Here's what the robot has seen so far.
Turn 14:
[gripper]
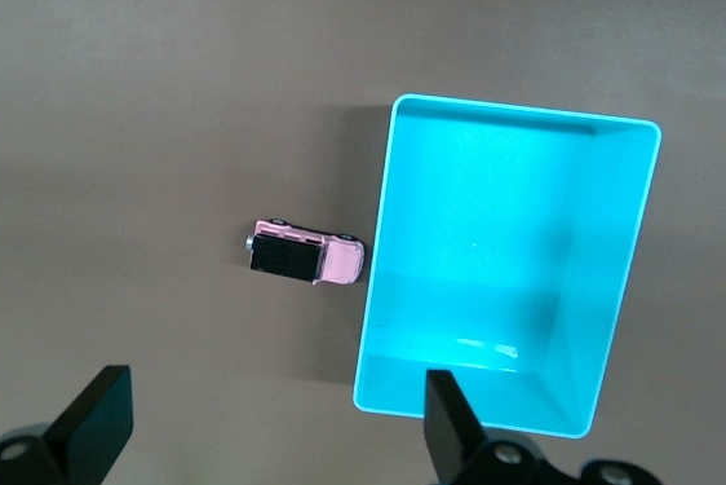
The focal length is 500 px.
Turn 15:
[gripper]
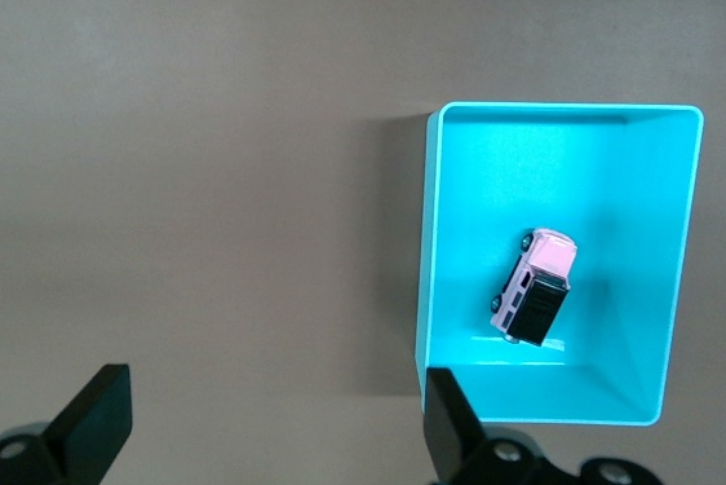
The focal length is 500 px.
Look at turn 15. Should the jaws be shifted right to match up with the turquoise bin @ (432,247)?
yes
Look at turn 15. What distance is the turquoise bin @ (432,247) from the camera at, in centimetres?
46.0 centimeters
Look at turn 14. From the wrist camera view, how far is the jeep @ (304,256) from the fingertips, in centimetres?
34.7 centimeters
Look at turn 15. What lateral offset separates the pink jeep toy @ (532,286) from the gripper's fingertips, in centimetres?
right: 23.2 centimeters
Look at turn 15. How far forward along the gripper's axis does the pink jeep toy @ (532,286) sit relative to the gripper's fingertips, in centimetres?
32.7 centimeters
